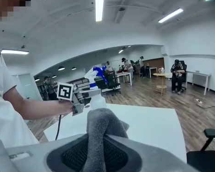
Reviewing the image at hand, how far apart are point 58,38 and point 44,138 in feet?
13.45

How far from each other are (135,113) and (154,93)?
8.241 ft

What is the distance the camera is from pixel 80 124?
444 millimetres

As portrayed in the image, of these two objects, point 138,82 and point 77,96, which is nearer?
point 77,96

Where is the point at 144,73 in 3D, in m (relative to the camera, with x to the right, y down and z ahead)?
(3.036, -1.101, 5.638)

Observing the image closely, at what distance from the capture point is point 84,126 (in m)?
0.42

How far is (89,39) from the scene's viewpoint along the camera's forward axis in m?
3.02

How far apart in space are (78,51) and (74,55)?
29.1cm

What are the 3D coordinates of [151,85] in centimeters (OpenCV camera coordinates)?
(223.5, -9.6, 343.4)

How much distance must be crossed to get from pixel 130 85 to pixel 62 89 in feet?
13.56

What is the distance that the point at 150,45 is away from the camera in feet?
11.73

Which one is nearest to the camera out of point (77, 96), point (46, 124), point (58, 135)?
point (77, 96)

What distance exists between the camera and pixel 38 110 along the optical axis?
0.20 m

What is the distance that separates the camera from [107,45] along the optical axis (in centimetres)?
322.2

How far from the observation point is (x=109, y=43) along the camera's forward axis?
321.8 cm

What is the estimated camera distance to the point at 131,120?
419mm

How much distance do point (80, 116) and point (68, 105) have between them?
348 mm

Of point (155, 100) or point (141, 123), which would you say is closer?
point (141, 123)

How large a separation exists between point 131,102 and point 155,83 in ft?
8.22

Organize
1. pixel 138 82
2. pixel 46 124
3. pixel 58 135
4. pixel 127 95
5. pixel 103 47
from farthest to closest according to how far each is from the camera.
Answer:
pixel 138 82
pixel 103 47
pixel 127 95
pixel 46 124
pixel 58 135

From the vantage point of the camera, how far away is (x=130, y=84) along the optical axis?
405.1cm

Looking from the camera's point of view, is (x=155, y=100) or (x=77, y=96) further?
(x=155, y=100)

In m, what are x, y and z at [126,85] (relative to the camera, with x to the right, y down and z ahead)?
(1.128, -0.028, 4.099)
